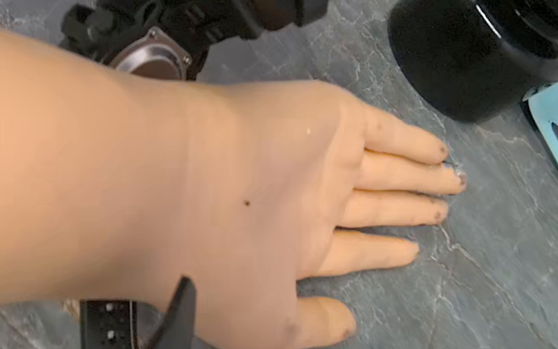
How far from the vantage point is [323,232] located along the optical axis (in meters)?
0.169

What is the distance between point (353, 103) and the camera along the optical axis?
0.174 m

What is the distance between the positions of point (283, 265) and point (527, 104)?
28.5 centimetres

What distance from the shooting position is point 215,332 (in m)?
0.136

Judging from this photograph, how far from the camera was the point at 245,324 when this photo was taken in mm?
140

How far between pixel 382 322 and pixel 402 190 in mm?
54

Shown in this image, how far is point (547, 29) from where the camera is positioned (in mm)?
282

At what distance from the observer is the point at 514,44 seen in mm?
282

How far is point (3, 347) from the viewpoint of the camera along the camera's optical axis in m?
0.122

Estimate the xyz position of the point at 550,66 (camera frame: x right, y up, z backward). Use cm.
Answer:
(13.6, 5.2, -29.5)

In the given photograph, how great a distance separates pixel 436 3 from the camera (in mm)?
293

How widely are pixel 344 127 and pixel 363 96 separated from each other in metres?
0.113

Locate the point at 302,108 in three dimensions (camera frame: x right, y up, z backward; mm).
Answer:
(5, 19, -153)

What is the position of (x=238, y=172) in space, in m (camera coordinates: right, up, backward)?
(-0.012, 0.000, -0.129)

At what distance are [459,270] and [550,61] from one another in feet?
0.384

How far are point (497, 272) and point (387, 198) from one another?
0.101 meters

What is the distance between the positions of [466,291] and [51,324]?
0.661 feet

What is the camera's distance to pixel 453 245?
0.874 ft
